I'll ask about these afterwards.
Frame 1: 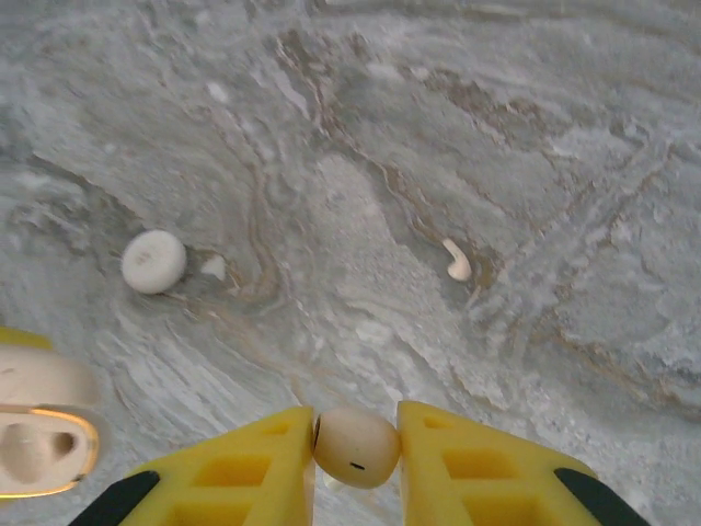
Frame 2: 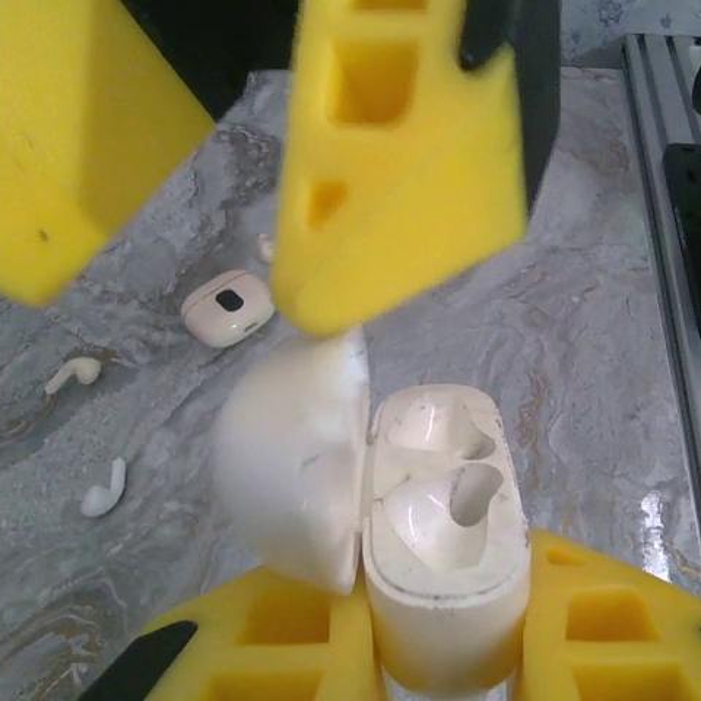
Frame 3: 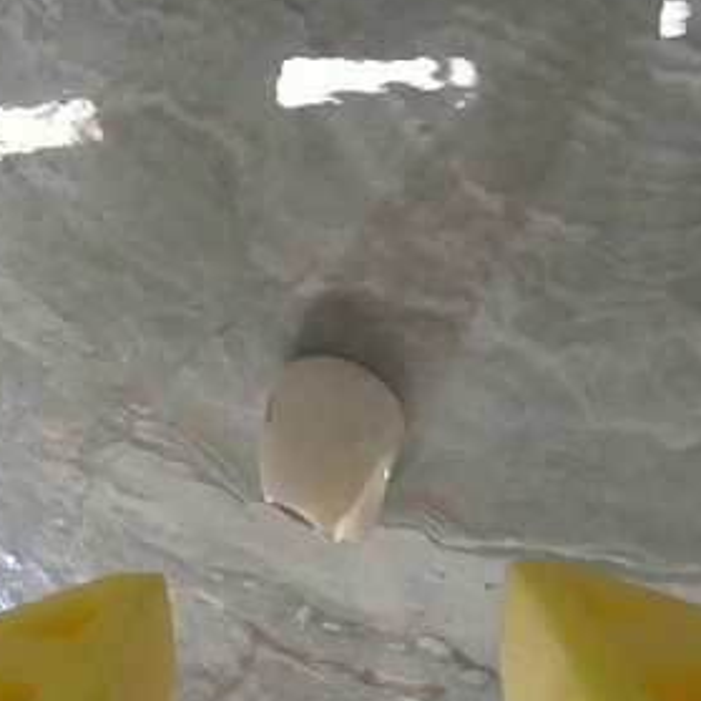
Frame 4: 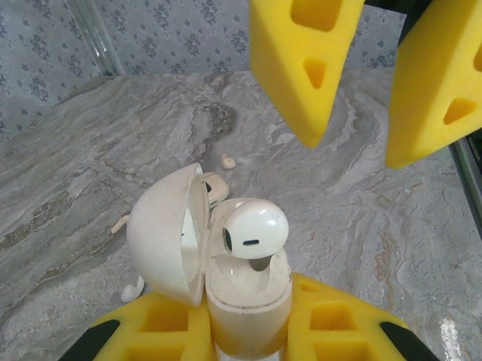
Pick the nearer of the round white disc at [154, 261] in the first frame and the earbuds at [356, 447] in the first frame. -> earbuds
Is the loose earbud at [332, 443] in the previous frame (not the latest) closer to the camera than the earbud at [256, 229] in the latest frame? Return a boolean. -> False
